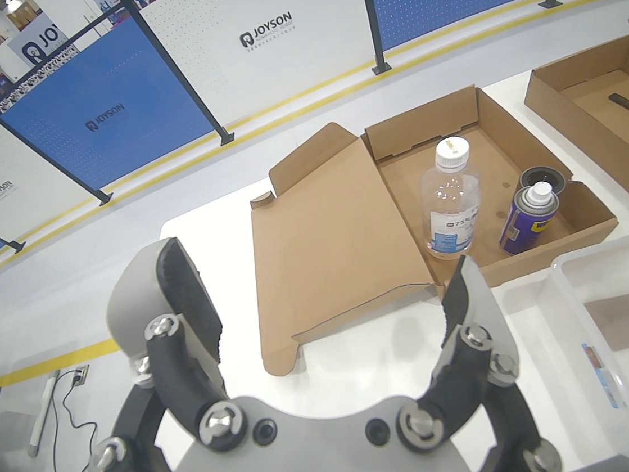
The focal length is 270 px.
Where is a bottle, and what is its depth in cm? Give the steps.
Position in the image: (450, 204)
Opposite edges: (421, 200), (480, 196)
Size in pixels = √((480 − 421)² + (200 − 196)²) = 59 px
Physical size ≈ 6.1 cm
Distance = focal length × physical size ÷ size in pixels = 270 × 6.1 ÷ 59 = 27.9 cm
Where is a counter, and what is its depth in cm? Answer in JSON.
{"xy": [371, 361], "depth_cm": 35.5}
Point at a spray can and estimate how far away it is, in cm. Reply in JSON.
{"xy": [528, 218], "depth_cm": 29.5}
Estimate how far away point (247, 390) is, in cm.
38.8
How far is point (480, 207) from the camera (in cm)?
41.0
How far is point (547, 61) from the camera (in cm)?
161.4
